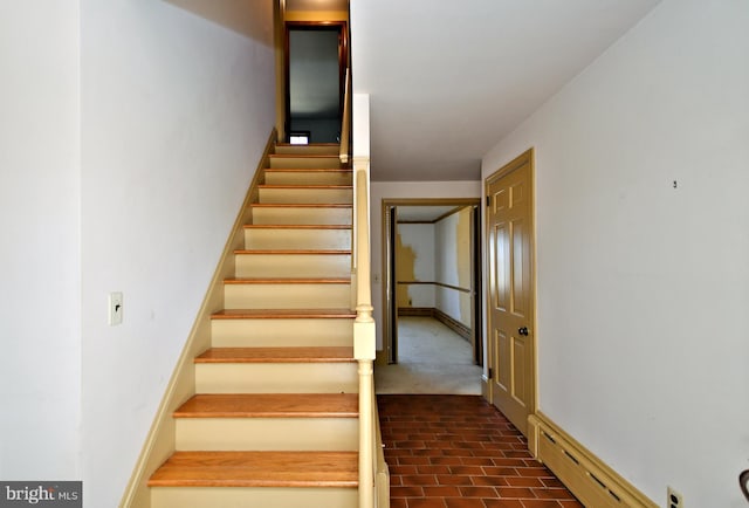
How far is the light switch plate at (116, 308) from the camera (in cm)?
141.3
